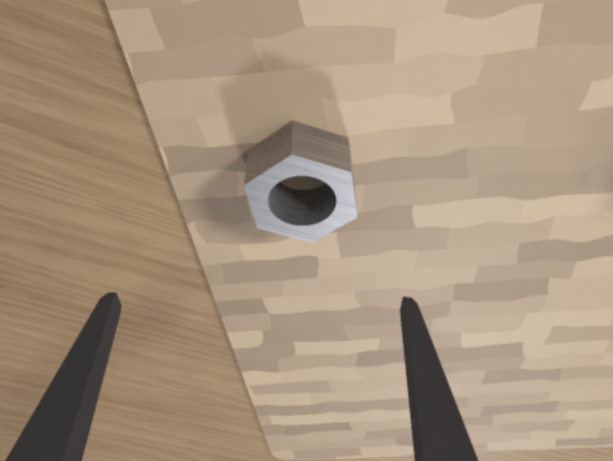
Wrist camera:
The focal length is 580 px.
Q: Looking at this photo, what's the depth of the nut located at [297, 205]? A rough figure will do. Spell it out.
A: one hundred fifty-three millimetres
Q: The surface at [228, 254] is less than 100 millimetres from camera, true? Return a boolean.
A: false
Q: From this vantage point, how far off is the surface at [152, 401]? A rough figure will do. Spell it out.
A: two hundred forty-six millimetres
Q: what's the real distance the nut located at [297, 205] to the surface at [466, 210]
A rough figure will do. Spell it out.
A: forty-eight millimetres
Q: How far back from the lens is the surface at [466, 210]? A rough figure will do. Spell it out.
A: one hundred sixty-three millimetres
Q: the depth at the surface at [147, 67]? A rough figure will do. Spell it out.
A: one hundred thirty-one millimetres
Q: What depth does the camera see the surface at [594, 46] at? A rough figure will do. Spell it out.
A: one hundred twenty-seven millimetres
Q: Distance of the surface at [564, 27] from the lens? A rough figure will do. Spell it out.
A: one hundred twenty-three millimetres
